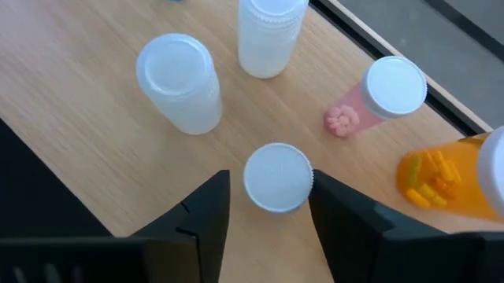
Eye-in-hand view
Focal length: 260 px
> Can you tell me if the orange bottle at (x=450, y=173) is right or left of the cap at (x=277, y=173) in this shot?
right
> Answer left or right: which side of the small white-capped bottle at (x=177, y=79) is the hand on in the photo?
right
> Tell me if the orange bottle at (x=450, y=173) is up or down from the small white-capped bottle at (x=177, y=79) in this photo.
down
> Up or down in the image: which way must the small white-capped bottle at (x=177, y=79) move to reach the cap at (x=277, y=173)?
down
